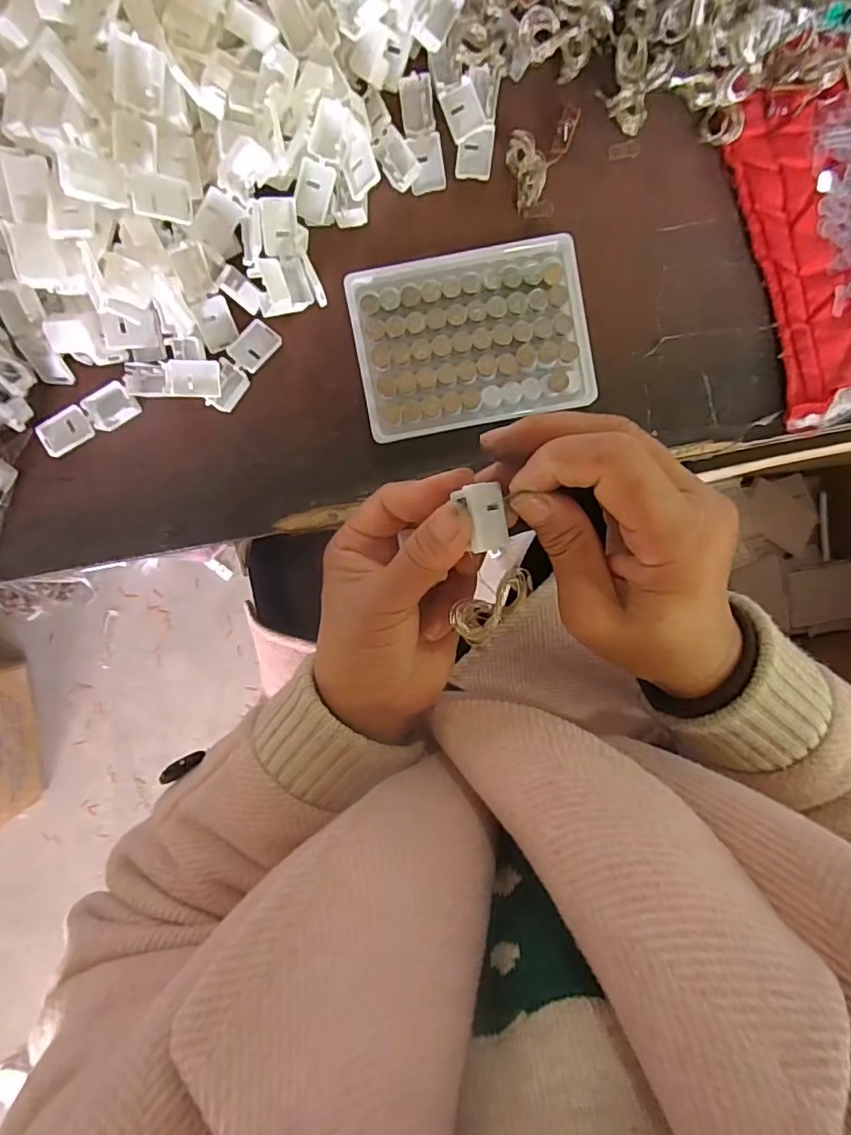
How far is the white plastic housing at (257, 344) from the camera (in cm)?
32.0
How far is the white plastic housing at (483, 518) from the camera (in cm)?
22.2
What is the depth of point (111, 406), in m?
0.315
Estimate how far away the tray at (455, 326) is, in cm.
31.7
